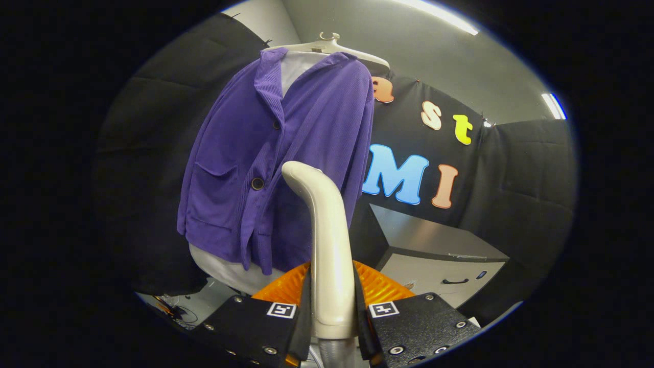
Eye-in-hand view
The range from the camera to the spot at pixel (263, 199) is 26.0 cm.
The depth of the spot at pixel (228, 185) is 27.5 cm.
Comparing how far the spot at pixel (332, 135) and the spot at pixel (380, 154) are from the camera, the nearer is the spot at pixel (332, 135).
